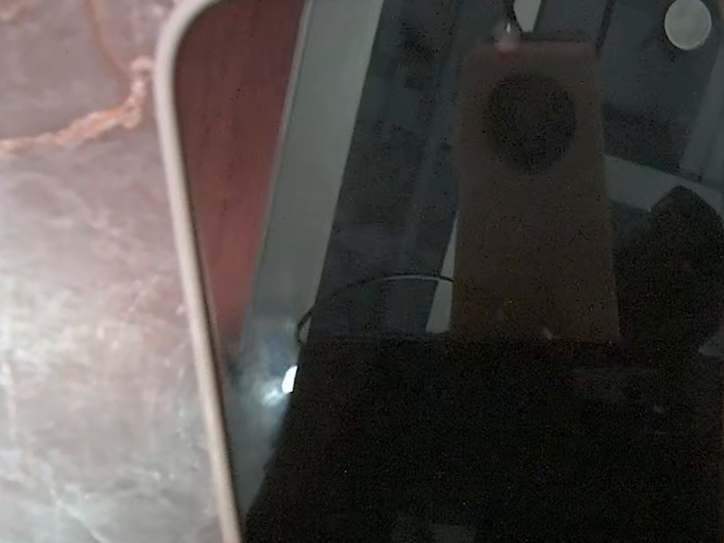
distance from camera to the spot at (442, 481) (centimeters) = 9
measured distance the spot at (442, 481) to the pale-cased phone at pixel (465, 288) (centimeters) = 3
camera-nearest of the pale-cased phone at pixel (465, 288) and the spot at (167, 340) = pale-cased phone at pixel (465, 288)
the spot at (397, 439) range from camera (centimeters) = 9
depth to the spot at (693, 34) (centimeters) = 6
